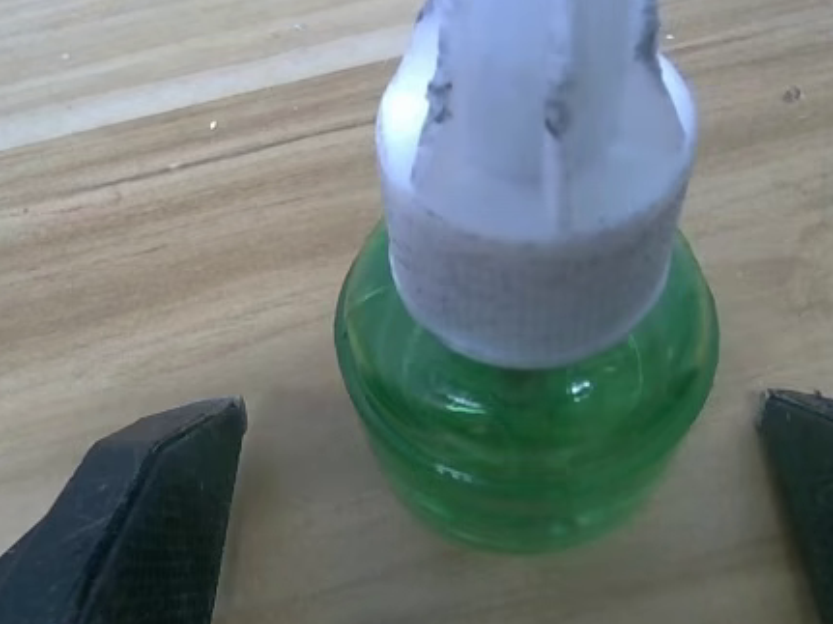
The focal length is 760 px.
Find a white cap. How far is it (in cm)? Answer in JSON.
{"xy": [544, 198], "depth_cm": 5.5}
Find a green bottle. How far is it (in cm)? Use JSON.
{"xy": [526, 319], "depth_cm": 6.2}
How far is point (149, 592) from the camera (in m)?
0.069
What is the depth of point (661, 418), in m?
0.081
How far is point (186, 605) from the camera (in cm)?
7.7
